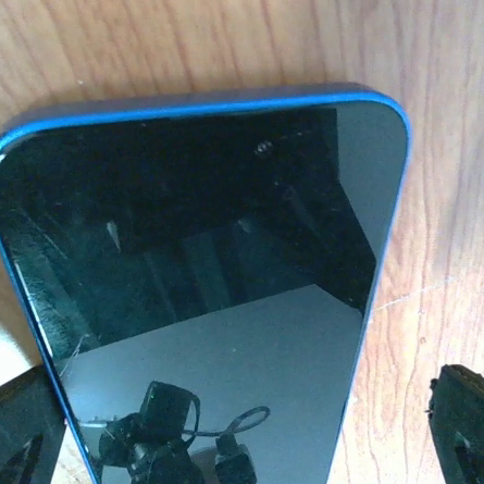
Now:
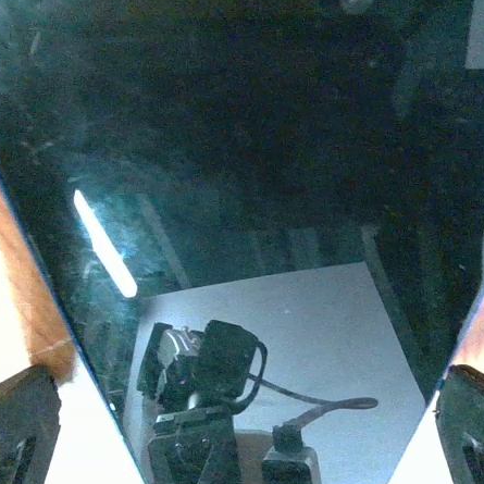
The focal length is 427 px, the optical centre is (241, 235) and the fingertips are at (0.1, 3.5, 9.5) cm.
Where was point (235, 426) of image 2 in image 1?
[190, 453]
